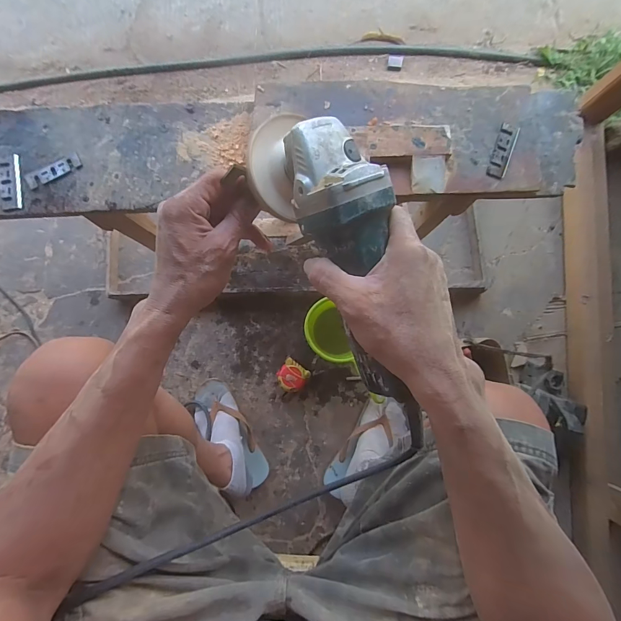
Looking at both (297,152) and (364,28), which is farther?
(364,28)

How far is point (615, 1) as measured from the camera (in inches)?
44.41

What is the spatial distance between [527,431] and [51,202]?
67.1 centimetres

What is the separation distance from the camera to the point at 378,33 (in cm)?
115.2

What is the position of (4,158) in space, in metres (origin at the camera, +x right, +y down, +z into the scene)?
(-0.448, -0.222, 0.508)

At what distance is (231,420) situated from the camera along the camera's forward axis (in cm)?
78.8

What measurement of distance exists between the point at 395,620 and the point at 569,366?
0.78 m

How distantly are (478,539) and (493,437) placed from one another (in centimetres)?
10.1

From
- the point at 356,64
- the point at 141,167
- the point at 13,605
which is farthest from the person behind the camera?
the point at 356,64

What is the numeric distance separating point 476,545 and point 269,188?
355mm

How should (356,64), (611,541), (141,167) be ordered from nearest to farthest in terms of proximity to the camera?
(141,167), (611,541), (356,64)

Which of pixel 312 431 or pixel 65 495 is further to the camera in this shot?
pixel 312 431

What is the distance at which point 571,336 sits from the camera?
2.848 feet

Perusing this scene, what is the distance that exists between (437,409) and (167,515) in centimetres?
33.5

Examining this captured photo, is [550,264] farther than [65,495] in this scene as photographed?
Yes

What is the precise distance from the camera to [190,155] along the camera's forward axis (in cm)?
51.4

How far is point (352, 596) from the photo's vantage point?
1.183 feet

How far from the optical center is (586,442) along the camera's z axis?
2.607 ft

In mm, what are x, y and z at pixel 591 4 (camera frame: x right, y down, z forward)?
(911, -992, 1126)

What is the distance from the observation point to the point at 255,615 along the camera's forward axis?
35.5cm

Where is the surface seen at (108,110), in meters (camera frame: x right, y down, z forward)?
(-0.300, -0.299, 0.517)

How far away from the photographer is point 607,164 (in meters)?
0.91

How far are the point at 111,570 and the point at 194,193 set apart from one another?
379 mm
